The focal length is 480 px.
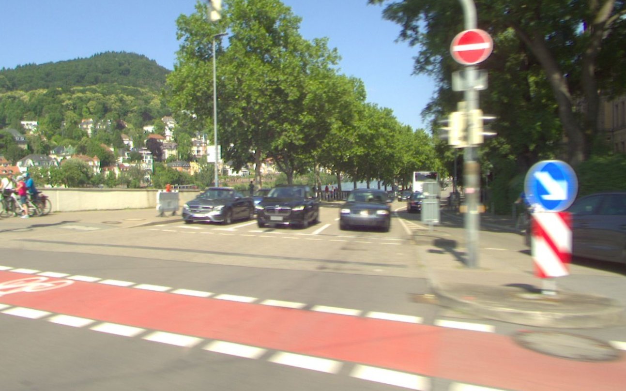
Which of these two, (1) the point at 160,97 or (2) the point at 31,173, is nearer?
(2) the point at 31,173

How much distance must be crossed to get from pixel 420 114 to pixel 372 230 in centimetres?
1451

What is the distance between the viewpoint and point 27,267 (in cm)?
804

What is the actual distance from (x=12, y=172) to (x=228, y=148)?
28698mm

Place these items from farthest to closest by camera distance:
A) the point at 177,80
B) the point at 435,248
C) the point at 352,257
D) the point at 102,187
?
1. the point at 177,80
2. the point at 102,187
3. the point at 435,248
4. the point at 352,257

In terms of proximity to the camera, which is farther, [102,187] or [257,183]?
[257,183]

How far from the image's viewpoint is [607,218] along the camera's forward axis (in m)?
9.29

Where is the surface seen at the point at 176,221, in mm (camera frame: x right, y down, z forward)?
(-5458, 1022, 18534)

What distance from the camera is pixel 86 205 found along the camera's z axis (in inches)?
885

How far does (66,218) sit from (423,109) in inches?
832

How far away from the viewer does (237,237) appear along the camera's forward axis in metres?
13.6

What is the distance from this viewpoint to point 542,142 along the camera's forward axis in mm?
23824

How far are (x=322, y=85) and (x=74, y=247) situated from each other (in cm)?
2437

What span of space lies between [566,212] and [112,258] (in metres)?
7.78

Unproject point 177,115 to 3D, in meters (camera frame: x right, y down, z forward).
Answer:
(-9.99, -5.68, 34.02)

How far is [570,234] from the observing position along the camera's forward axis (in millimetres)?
6159

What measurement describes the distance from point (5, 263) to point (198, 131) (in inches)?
1105

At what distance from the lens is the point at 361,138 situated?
190 ft

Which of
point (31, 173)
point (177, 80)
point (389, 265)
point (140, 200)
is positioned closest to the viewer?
point (389, 265)

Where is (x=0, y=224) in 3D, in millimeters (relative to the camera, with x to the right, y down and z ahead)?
(-10139, 922, 14415)

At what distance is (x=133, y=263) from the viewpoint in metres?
8.68

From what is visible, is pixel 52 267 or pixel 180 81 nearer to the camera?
pixel 52 267

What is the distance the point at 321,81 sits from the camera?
3489 centimetres
